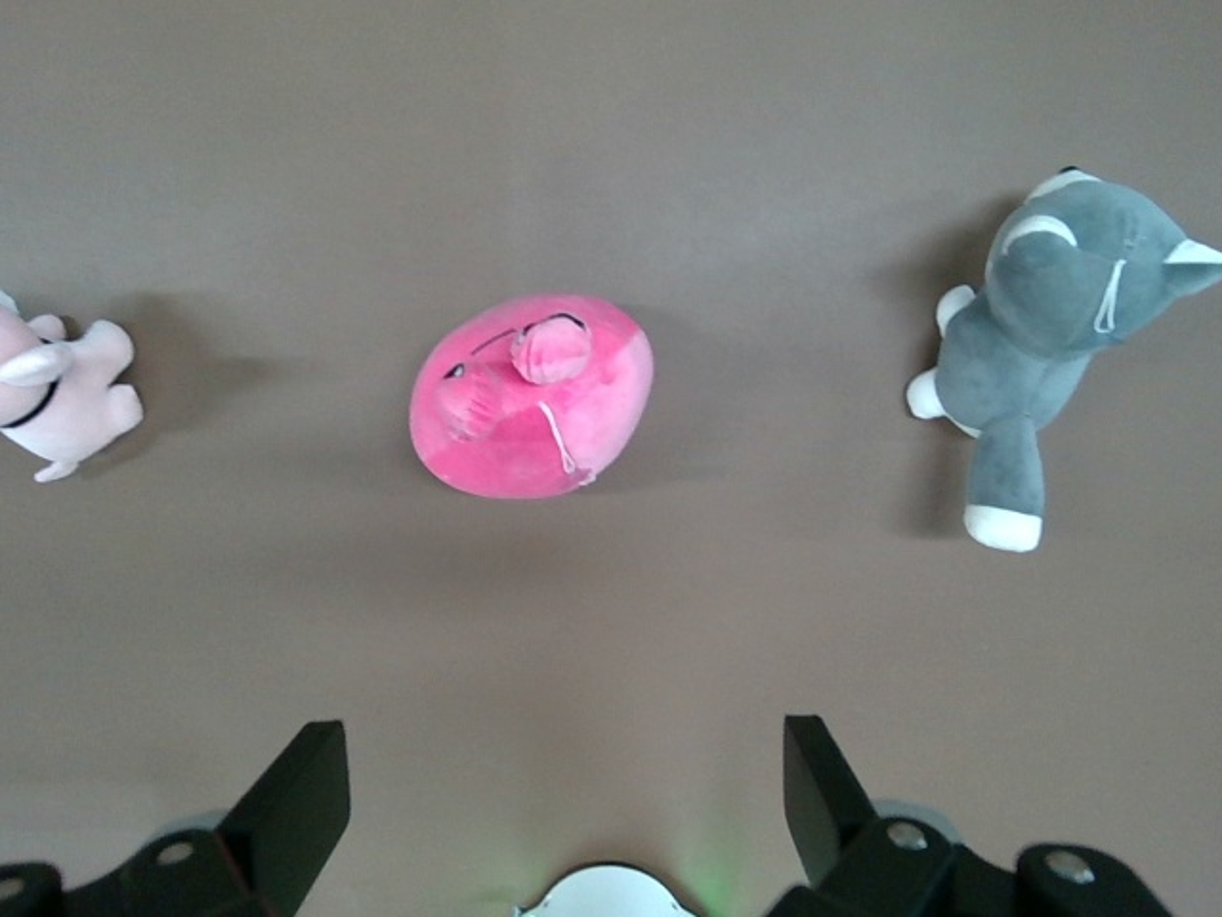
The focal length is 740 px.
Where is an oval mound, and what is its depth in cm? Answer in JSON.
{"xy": [533, 398], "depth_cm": 48.4}
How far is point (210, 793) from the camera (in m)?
0.719
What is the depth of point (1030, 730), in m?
0.686
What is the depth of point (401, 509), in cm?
65.9
